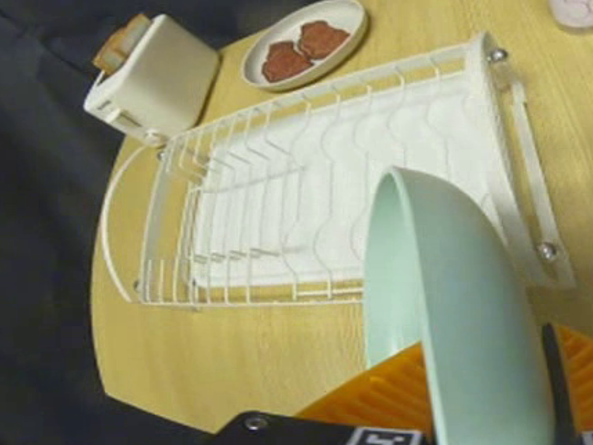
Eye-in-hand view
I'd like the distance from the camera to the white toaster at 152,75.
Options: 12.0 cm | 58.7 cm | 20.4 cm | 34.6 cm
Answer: 58.7 cm
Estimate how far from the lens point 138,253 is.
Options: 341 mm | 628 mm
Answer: 628 mm
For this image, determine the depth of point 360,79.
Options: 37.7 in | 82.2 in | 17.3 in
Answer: 17.3 in
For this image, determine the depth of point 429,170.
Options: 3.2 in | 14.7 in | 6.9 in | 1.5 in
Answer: 14.7 in
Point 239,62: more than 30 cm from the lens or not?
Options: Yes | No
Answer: Yes
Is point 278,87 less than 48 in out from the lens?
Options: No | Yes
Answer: Yes
